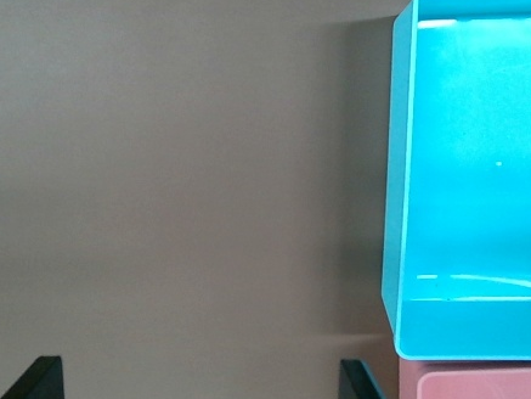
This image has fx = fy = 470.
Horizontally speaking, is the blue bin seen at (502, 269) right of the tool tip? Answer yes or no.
yes
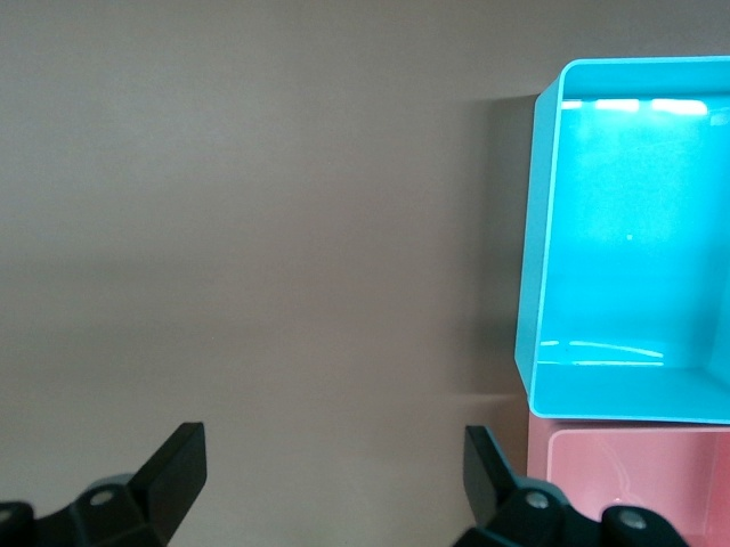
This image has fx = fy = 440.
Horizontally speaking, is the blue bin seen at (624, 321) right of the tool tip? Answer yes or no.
yes
